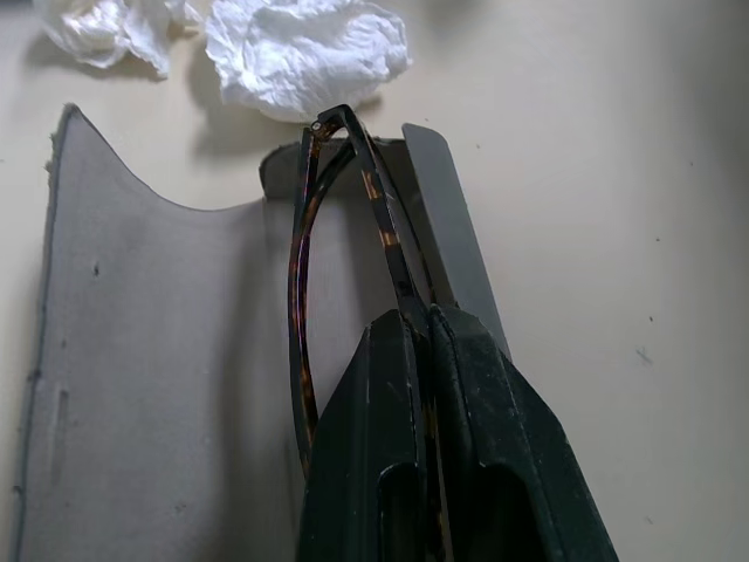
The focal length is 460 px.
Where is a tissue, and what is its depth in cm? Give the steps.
Position in the image: (293, 59)
Endpoints: (213, 60), (410, 60)
Apparent span = 410 - 213 = 197 px
Actual span: about 6.5 cm
Distance = focal length * actual span / apparent span = 460 * 6.5 / 197 = 15.2 cm
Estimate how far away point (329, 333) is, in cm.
13.0
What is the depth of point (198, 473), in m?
0.11
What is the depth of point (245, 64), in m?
0.15
